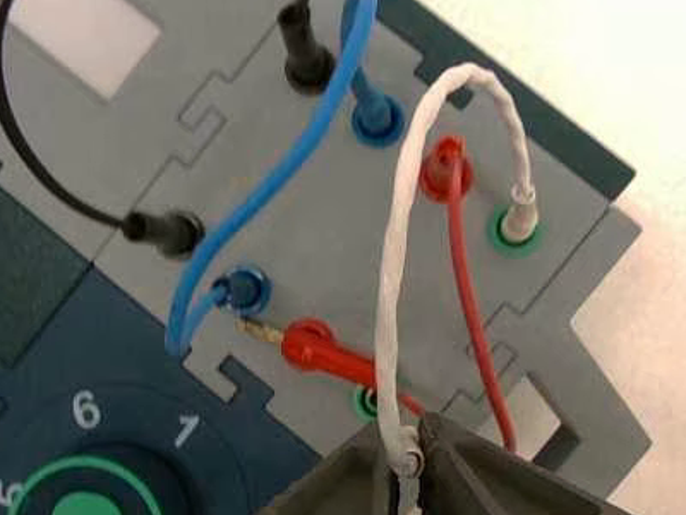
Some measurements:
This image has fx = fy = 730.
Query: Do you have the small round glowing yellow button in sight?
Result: Nope.
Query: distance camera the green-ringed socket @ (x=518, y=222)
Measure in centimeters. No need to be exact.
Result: The depth is 18 centimetres.
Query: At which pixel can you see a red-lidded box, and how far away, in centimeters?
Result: I'd need a view that shows the red-lidded box, and this one doesn't.
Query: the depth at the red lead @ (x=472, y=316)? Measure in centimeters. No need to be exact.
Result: Roughly 19 centimetres from the viewpoint.
